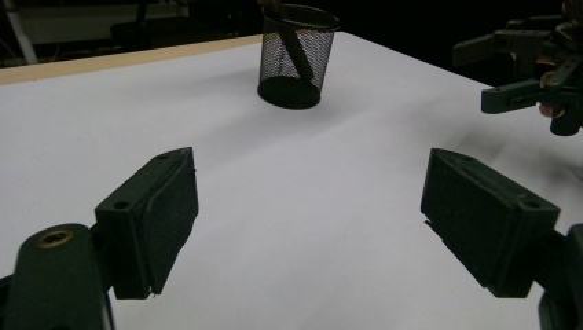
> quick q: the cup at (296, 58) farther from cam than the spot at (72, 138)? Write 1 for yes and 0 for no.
1
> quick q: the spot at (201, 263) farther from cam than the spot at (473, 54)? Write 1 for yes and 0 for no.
0
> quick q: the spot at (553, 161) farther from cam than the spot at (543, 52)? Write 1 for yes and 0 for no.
1
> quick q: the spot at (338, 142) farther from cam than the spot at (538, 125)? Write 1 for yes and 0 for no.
0
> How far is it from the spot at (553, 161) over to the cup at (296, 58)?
0.336 meters
